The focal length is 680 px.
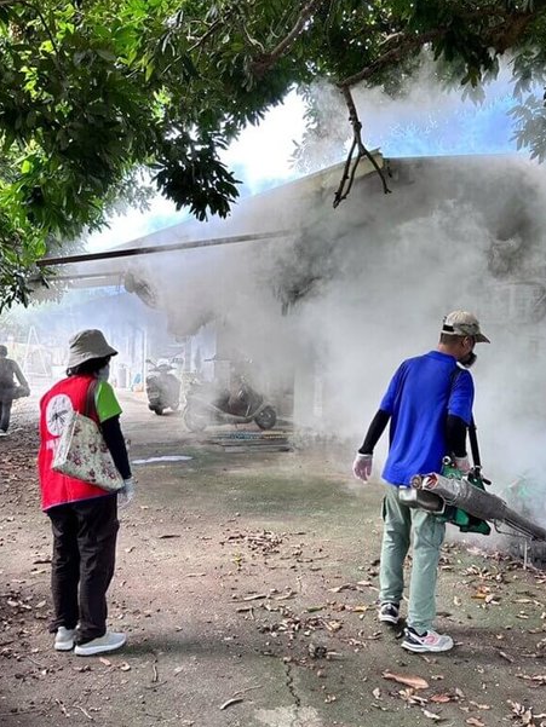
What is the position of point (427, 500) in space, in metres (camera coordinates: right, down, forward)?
(0.92, 0.81, 3.98)

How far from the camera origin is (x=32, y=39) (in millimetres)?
3245

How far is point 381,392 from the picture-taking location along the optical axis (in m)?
10.7

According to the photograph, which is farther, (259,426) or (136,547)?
(259,426)

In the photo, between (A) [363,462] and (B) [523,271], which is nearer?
(A) [363,462]

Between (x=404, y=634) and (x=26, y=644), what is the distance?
2.31 meters

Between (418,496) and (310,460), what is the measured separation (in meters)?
6.79

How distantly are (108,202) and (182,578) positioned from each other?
868 cm

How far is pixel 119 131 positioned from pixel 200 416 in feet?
34.5

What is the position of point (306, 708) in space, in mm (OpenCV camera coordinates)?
(170, 1735, 3352)

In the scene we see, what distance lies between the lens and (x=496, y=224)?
8.91 meters

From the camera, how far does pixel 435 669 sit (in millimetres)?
3768

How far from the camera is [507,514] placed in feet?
14.4

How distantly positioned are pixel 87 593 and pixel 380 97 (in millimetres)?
6404

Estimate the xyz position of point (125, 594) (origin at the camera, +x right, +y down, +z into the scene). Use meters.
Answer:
(-1.08, 1.69, 4.90)

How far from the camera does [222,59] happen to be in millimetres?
5413

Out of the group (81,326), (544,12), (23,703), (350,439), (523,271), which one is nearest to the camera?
(23,703)

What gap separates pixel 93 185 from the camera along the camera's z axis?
11.5 feet

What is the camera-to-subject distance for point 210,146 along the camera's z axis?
5.77 metres

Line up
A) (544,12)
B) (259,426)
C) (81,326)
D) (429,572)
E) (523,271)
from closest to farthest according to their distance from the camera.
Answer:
(429,572), (544,12), (523,271), (259,426), (81,326)

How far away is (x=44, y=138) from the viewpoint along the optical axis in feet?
10.3

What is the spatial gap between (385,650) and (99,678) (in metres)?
1.66

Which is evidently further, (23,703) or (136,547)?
(136,547)
